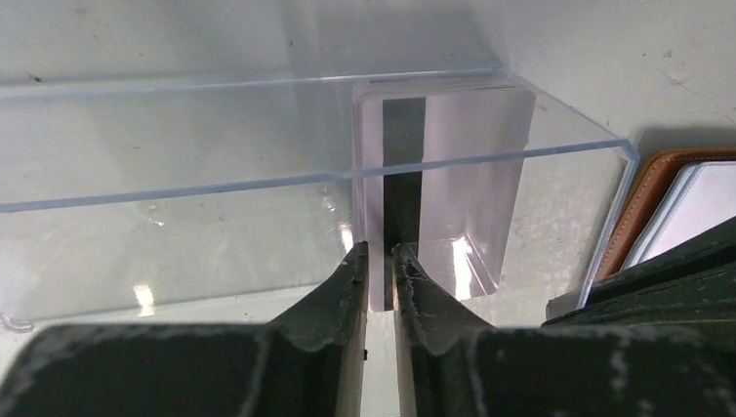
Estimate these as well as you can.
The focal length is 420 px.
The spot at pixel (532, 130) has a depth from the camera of 13.2 centimeters.
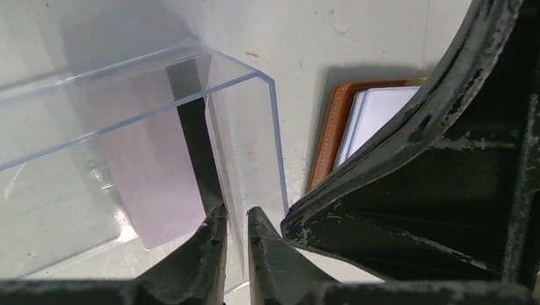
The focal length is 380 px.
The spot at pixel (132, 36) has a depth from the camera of 15.9 centimeters.
